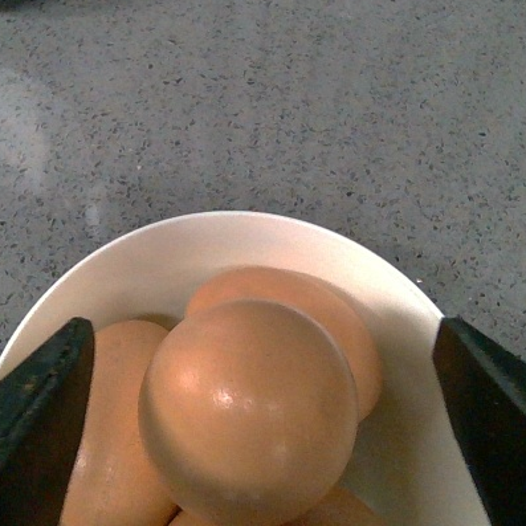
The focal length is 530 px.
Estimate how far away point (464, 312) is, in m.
0.182
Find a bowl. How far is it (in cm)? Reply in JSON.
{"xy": [151, 261], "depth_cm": 14.7}
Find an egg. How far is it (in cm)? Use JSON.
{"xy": [248, 416], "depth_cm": 8.6}
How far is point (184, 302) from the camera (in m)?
0.152
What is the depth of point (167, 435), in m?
0.091
